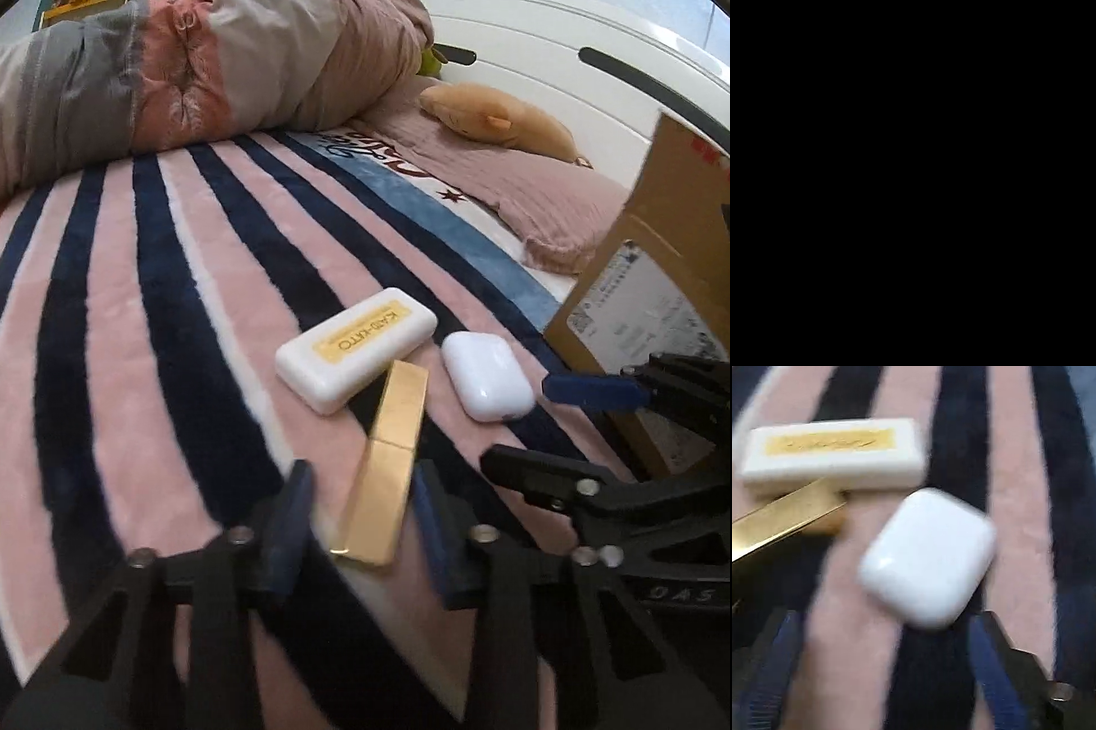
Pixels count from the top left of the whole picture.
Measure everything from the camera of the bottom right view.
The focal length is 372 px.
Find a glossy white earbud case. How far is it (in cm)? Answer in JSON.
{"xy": [927, 557], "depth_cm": 13.5}
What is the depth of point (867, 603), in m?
0.140
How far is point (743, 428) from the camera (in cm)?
19.0
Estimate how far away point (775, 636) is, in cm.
9.9
